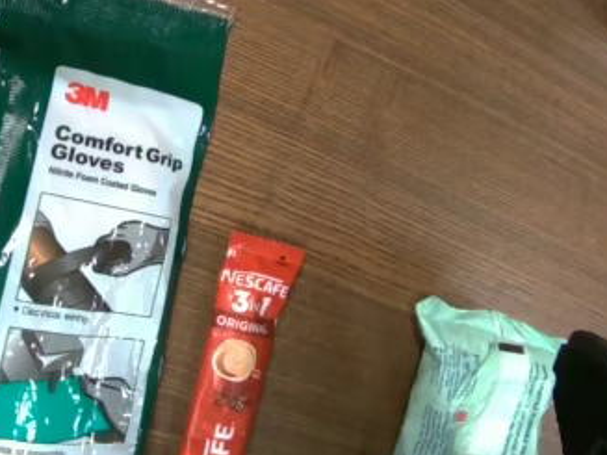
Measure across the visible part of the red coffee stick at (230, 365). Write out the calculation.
Actual span ~ 2.6 cm
Edge pixels: (205, 358), (264, 375)
Span in pixels = sqrt((264 - 205)**2 + (375 - 358)**2) = 61 px
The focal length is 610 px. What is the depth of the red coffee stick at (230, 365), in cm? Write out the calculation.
Depth = focal length * actual span / span in pixels = 610 * 2.6 / 61 = 26.0 cm
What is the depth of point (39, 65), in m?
0.218
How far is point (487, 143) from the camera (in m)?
0.301
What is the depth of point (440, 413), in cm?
25.4
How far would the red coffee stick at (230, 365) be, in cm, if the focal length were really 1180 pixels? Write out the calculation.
Depth = focal length * actual span / span in pixels = 1180 * 2.6 / 61 = 50.3 cm
